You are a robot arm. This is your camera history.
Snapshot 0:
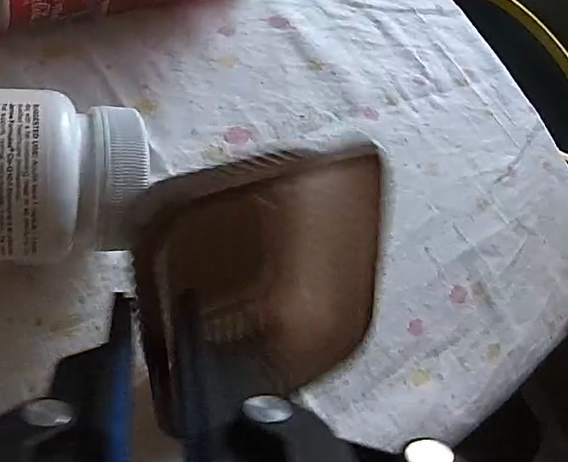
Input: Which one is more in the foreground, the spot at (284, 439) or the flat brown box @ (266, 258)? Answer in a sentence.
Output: It's the spot at (284, 439).
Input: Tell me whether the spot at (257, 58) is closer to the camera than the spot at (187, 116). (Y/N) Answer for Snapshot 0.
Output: N.
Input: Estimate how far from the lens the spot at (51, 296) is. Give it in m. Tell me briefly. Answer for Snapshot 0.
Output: Roughly 0.139 m from the viewpoint.
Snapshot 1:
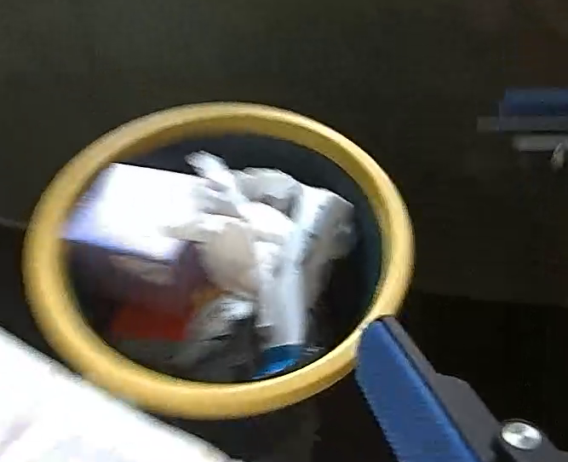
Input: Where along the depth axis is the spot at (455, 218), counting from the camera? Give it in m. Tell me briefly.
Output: Estimated at 0.855 m.
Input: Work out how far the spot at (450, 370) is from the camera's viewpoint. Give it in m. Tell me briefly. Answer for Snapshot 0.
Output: 0.189 m from the camera.
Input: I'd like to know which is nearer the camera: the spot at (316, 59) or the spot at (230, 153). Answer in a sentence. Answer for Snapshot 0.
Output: It looks like the spot at (230, 153) is nearer.
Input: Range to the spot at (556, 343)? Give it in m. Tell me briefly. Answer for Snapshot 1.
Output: Around 1.041 m.
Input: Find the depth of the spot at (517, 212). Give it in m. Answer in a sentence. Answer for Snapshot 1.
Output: The camera is 0.830 m from the spot at (517, 212).
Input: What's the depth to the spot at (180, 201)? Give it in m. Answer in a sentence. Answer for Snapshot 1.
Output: I'd estimate 0.333 m.
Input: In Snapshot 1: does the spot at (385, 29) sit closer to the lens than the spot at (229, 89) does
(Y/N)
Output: Y.
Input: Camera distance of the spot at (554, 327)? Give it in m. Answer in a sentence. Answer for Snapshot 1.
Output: The spot at (554, 327) sits about 1.062 m away.
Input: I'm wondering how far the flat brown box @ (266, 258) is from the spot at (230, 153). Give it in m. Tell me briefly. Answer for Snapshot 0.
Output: Estimated: 0.078 m.
